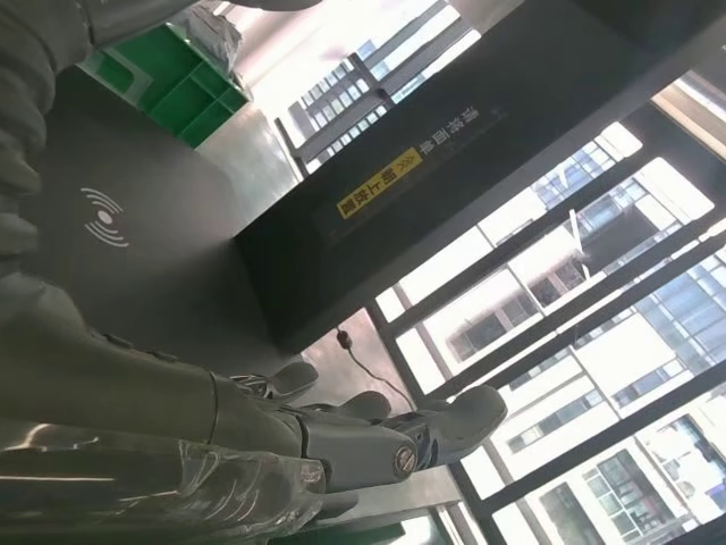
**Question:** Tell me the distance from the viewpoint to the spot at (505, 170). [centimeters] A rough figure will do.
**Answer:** 40

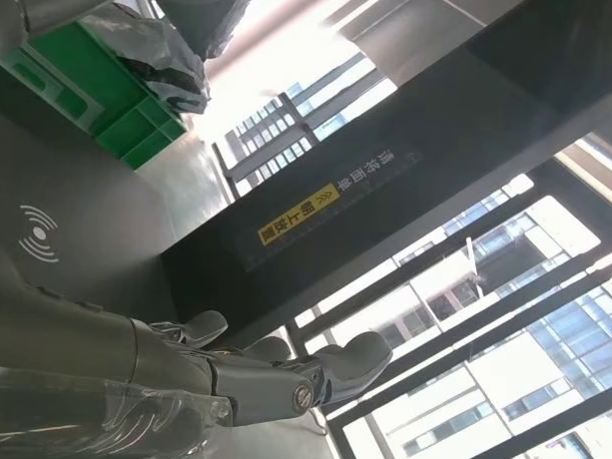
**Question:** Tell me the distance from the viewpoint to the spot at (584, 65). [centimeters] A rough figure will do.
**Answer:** 38

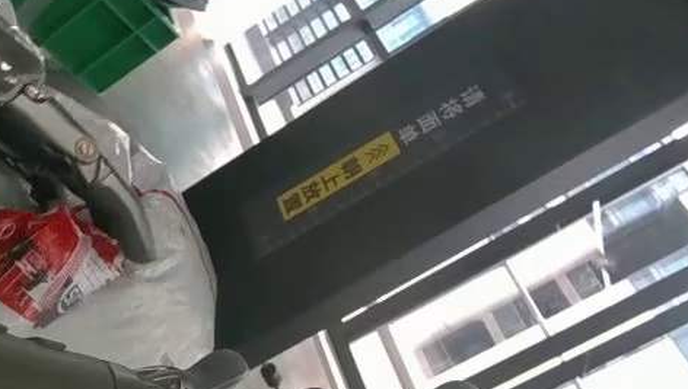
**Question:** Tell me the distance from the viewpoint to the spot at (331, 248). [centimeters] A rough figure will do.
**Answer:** 40

